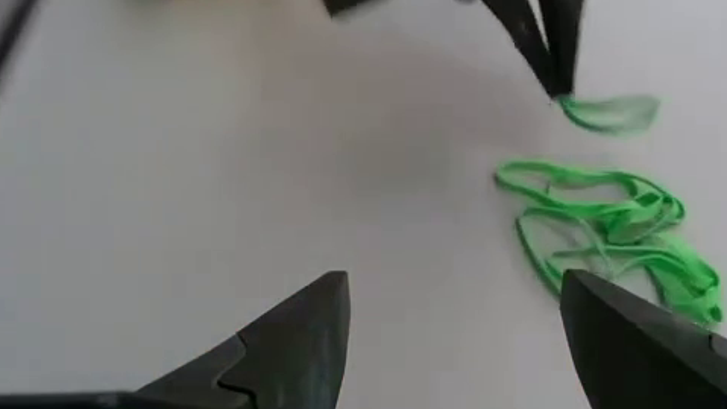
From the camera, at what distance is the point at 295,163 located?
278 millimetres

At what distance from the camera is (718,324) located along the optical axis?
0.208 metres

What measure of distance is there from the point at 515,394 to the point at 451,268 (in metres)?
0.063

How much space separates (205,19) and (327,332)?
324 mm

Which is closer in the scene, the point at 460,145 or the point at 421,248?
the point at 421,248

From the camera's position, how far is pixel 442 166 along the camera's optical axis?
27.0 cm

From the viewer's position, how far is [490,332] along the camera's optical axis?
0.217 m

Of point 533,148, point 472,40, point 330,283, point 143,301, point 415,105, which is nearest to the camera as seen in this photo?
point 330,283

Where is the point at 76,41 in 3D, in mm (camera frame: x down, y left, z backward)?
(-108, 189, -348)

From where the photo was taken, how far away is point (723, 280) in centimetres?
22.0

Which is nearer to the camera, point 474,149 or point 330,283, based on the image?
point 330,283

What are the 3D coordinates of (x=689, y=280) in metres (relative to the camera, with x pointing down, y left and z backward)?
(0.035, -0.149, -0.212)

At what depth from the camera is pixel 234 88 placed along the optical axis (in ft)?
1.029

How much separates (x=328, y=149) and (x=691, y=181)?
0.656 ft

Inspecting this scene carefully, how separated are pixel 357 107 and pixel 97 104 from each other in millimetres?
157

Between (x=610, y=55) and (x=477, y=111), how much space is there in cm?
10.5

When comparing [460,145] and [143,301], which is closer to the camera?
[143,301]

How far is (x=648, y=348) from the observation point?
0.070m

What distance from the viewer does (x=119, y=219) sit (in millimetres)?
266

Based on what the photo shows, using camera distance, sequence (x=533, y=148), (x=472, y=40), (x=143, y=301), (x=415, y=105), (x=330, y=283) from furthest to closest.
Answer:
(x=472, y=40) > (x=415, y=105) > (x=533, y=148) > (x=143, y=301) > (x=330, y=283)

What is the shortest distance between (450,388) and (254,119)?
0.613 ft

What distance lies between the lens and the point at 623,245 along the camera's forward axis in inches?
9.01

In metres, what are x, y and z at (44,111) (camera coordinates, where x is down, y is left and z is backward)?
(-0.055, 0.189, -0.313)
